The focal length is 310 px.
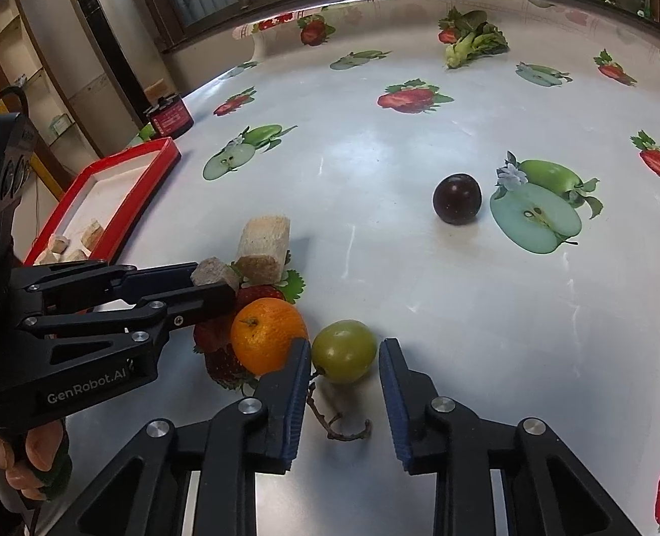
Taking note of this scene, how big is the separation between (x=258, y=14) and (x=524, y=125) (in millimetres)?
1589

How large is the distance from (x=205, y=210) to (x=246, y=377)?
0.15 m

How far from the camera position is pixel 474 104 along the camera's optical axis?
9.36 inches

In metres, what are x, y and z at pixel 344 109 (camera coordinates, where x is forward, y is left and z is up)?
(0.282, -0.013, 0.159)

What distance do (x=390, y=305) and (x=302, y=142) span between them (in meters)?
0.18

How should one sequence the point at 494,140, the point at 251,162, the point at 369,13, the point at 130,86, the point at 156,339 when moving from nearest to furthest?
1. the point at 156,339
2. the point at 494,140
3. the point at 251,162
4. the point at 369,13
5. the point at 130,86

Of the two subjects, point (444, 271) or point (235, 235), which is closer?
point (444, 271)

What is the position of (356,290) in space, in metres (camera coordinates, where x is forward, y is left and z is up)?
(0.156, -0.013, -0.012)

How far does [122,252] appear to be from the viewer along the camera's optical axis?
0.799 feet

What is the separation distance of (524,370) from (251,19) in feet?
5.83

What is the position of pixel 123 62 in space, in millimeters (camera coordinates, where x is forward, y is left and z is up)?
(1208, 1225, 1197)

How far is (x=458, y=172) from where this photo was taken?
18.8 cm

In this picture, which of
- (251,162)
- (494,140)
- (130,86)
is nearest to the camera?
(494,140)

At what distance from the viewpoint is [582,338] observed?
106 millimetres

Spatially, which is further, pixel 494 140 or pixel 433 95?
pixel 433 95

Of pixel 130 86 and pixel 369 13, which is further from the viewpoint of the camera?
pixel 130 86

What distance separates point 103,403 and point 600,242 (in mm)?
326

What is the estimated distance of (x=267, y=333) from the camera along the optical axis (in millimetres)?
124

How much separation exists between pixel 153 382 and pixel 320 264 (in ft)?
0.40

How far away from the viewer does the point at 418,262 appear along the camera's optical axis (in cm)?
15.6

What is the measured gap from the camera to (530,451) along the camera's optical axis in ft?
0.17

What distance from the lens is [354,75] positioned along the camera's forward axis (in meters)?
0.34

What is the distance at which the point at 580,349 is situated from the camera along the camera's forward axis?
10.4cm
